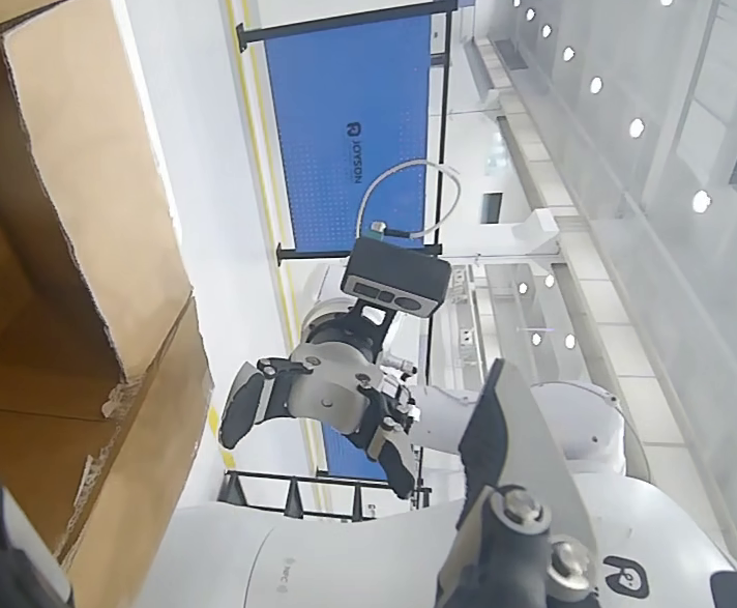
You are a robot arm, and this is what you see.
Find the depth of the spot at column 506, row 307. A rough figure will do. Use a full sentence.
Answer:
From the lens, the spot at column 506, row 307 is about 6.6 meters away.
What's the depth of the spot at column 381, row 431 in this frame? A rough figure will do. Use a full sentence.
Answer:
Relative to the camera, the spot at column 381, row 431 sits at a depth of 0.3 meters.
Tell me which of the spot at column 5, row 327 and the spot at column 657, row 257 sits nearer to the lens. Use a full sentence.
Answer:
Of the spot at column 5, row 327 and the spot at column 657, row 257, nearest the camera position is the spot at column 5, row 327.
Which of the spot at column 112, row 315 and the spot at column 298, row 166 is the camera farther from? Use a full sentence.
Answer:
As for the spot at column 112, row 315 and the spot at column 298, row 166, the farther away is the spot at column 298, row 166.
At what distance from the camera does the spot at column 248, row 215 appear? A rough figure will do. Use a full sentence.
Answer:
In camera coordinates, the spot at column 248, row 215 has a depth of 3.1 meters.
